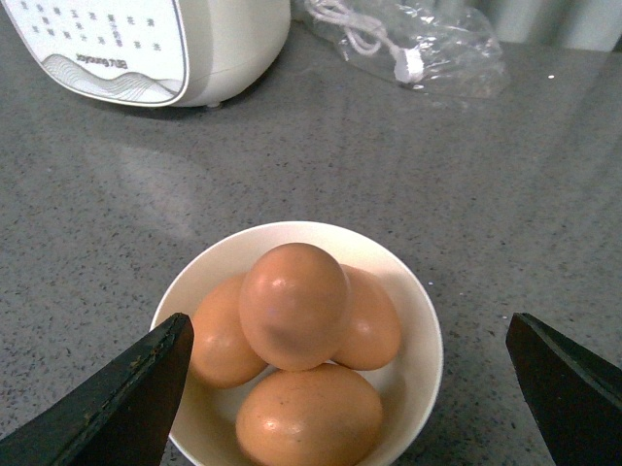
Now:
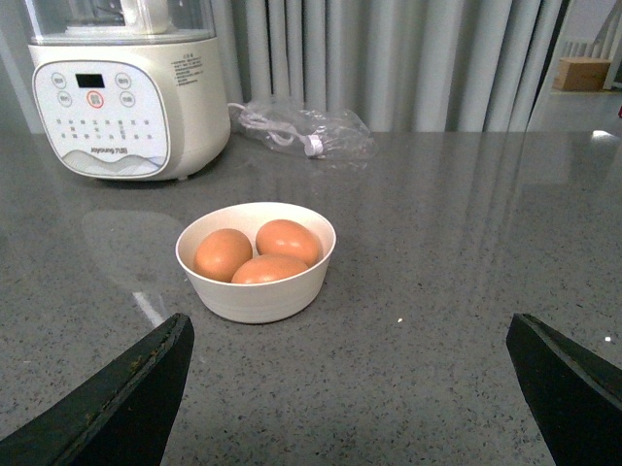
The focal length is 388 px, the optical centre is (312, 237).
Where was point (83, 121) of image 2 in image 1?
[57, 10]
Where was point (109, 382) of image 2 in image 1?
on the gripper
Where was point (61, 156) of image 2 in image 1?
[40, 60]
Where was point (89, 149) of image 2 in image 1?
[74, 56]
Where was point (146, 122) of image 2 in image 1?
[150, 23]
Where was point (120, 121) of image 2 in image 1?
[110, 17]
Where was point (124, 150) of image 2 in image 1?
[123, 64]
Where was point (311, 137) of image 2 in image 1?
[409, 53]
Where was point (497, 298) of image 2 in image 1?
out of view
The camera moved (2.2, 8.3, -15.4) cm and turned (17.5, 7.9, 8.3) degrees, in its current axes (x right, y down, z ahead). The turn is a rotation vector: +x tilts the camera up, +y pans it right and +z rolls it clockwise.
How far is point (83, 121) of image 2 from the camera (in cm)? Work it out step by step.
Match in image 1: (57, 10)
Lens distortion: small
Corrected for the turn = (57, 10) rotated by (-17.5, -7.9, -8.3) degrees = (-15, 174)
Shift in x = -15 − 83 = -98 px
Pixels from centre = -15 − 312 = -327 px
Depth = (focal length × move right − pixels from centre × move ahead) / shift = (388 × 2.2 − (-327) × (-15.4)) / (-98) = (853.6 − 5035.8) / (-98) = -4182.2 / (-98) = 42.7 cm
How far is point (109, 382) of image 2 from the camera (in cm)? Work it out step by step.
Match in image 1: it moves with the camera, so can't triangulate
Depth by eye ≈ 7.3 cm
